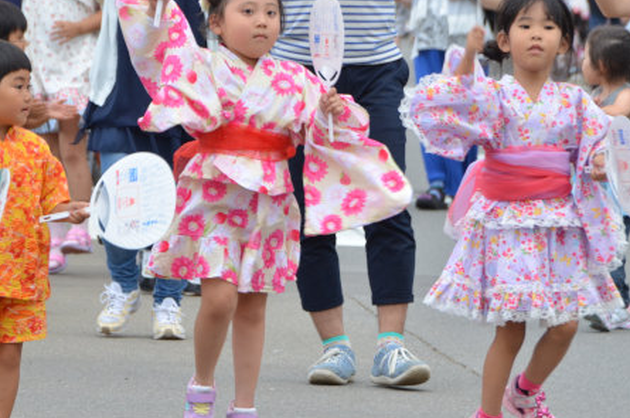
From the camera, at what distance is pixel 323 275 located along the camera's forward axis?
12618mm

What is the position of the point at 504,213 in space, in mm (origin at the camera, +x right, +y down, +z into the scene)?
(591, 13, 9723)

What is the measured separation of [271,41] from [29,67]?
31.1 inches

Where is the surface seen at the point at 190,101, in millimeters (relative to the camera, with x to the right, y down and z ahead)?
(-388, -335, 9701)

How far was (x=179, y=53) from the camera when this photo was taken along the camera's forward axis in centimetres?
985

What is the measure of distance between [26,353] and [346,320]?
250 centimetres

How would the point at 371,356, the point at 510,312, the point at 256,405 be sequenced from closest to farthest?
the point at 510,312, the point at 256,405, the point at 371,356

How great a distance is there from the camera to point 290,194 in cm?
1012

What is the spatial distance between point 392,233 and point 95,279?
5625mm

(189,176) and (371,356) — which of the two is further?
(371,356)

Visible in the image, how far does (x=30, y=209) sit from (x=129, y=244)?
64cm

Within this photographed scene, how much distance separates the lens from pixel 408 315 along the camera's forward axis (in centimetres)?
1618

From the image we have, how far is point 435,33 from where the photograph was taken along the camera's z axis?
2422 centimetres

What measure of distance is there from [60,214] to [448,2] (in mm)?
15148

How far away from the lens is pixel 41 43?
748 inches

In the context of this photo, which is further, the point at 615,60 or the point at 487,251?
the point at 615,60

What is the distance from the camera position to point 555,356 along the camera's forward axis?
32.1 feet

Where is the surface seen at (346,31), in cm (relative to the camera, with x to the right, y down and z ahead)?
(12, -71, 1244)

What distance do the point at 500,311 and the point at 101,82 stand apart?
533 centimetres

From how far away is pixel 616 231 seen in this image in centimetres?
977

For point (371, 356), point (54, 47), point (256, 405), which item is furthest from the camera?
point (54, 47)

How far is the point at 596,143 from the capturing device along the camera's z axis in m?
9.69

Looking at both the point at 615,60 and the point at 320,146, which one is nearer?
the point at 320,146
